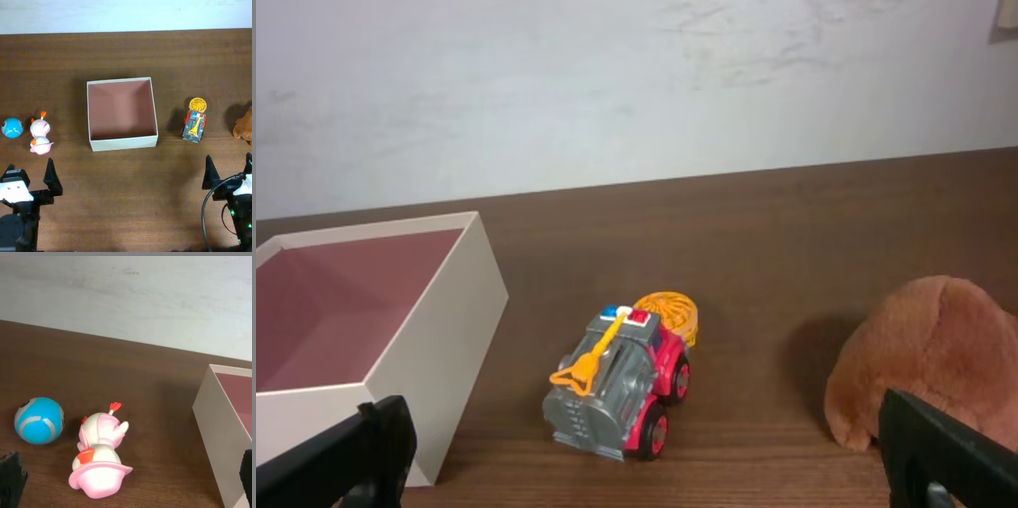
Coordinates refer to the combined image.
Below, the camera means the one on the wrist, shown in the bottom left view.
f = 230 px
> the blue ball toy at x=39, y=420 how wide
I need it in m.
0.056 m, roughly.
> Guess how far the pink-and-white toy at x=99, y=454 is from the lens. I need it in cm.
23.8 cm from the camera.
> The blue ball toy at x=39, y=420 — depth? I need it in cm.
Looks like 26.4 cm.
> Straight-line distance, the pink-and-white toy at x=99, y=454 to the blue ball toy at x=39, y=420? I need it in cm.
I get 8.4 cm.
